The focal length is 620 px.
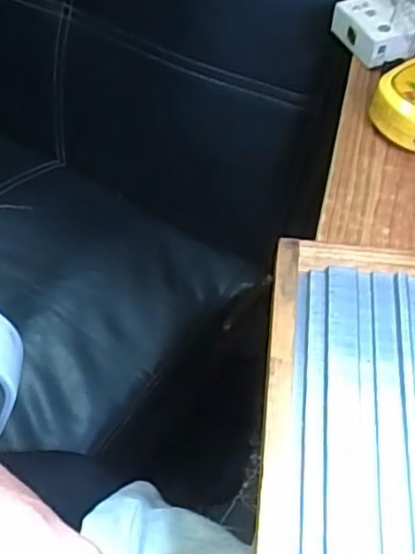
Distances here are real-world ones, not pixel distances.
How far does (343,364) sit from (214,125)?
21.84 inches

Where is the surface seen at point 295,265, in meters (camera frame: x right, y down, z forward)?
(0.049, -0.006, 0.352)

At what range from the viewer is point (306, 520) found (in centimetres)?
27.1

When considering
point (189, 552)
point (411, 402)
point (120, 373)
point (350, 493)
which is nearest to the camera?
point (350, 493)

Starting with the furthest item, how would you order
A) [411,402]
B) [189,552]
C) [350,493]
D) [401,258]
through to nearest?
[189,552] → [401,258] → [411,402] → [350,493]

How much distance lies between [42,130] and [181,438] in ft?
1.72

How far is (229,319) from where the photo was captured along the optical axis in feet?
2.66

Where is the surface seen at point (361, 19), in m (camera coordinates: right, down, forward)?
(0.116, -0.193, 0.490)

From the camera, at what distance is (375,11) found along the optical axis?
1.597 ft

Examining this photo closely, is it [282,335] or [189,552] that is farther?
[189,552]

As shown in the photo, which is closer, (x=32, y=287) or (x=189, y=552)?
(x=189, y=552)

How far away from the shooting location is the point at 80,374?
72.7 cm

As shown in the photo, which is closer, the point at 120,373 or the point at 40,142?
the point at 120,373

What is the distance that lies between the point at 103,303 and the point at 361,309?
1.614 ft

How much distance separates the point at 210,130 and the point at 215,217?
0.406 feet

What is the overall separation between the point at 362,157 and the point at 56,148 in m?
0.67

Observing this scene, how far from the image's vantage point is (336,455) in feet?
0.96

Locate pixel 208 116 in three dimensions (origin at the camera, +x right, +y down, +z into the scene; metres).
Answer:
(0.000, -0.203, 0.814)

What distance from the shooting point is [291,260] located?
13.81 inches

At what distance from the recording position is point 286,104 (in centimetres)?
73.6

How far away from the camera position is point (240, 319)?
2.721 ft

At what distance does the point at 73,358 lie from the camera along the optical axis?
73.8cm

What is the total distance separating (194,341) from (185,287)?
2.86 inches
